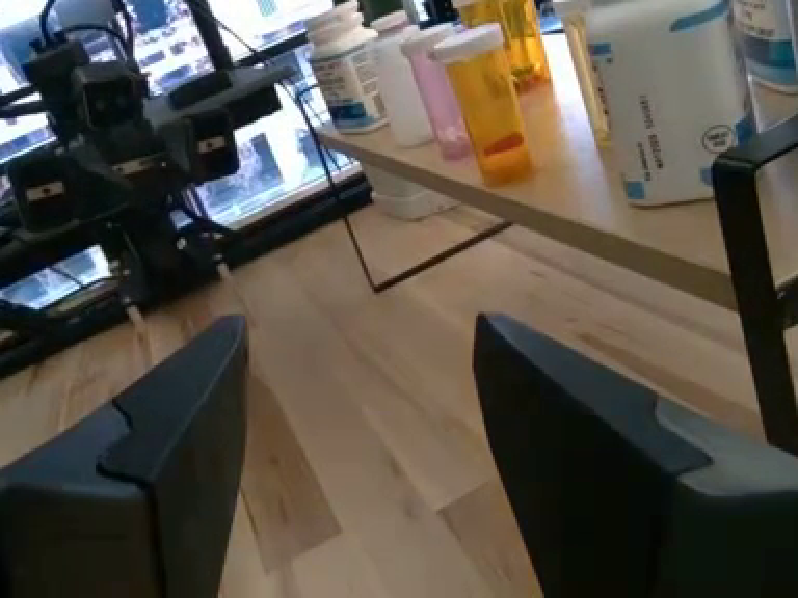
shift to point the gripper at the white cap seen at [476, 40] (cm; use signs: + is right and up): (5.4, 3.2)
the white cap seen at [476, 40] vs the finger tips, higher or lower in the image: higher
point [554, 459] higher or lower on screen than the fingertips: lower
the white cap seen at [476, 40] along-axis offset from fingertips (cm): 16.8
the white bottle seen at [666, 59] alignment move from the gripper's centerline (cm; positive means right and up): (8.8, 3.4)
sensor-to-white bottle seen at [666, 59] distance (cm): 18.4
